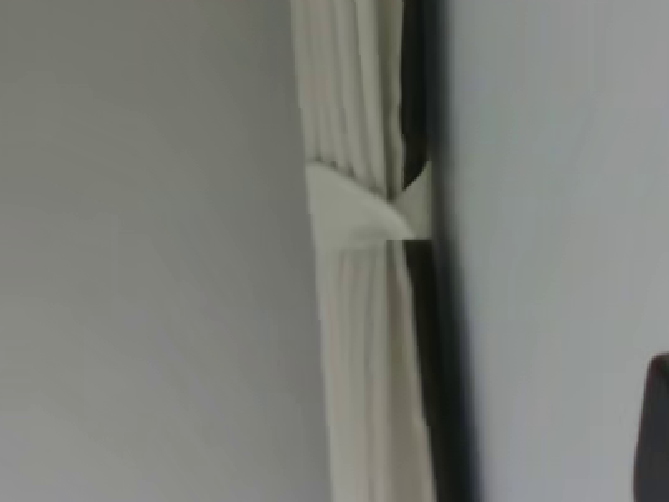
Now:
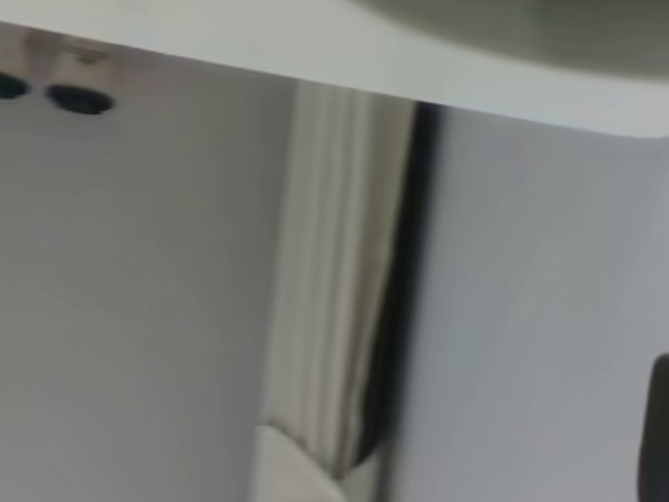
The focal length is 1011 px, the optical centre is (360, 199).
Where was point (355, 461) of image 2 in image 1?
[406, 179]
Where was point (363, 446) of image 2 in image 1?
[411, 164]
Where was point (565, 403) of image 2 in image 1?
[609, 63]
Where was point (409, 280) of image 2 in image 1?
out of view
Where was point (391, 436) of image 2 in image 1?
[438, 150]
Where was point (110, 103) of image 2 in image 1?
out of view
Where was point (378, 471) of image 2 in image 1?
[430, 187]
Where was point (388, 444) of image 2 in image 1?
[436, 159]
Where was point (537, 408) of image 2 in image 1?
[580, 77]
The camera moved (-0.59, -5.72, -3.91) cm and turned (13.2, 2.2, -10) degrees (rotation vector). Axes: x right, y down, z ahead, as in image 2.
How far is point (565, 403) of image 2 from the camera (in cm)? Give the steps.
Same point in image 1: (609, 63)
Lens distortion: small
Corrected for the turn = (609, 63) rotated by (-13.2, -2.2, 10) degrees = (568, 338)
Parallax in y = 338 - 403 = -65 px
Pixels from centre = 338 - 199 = 139 px
Depth = (focal length * move down - pixels from centre * move ahead) / parallax = (1011 * (-5.72) - 139 * (-3.91)) / (-65) = (-5782.92 - (-543.49)) / (-65) = -5239.43 / (-65) = 80.6 cm
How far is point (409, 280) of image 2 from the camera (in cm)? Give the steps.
Same point in image 1: out of view, so can't triangulate
Depth: about 126.6 cm
